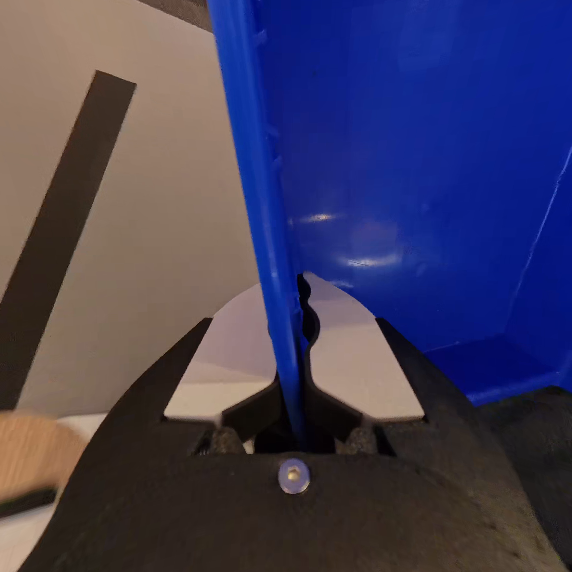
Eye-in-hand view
Is the worktop near 151,220 farther from the camera than the blue box near 421,153, or is it the other way around? Format: JSON Answer: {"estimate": "worktop"}
nearer the camera? the spot at pixel 493,229 or the spot at pixel 90,565
Format: JSON Answer: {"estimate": "spot at pixel 90,565"}
Measure the blue box near 421,153 to the spot at pixel 414,23, straight line. Answer in inches. Format: JSON Answer: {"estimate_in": 2.3}
From this vantage point, how far off is the spot at pixel 446,56 in inches? Format: JSON Answer: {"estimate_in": 5.4}
From this vantage point, how far off is the spot at pixel 273,417 in inches? Format: JSON Answer: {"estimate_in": 2.9}
Find the distance between the spot at pixel 414,23 and the camera. Answer in inches. Format: JSON Answer: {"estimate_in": 5.1}
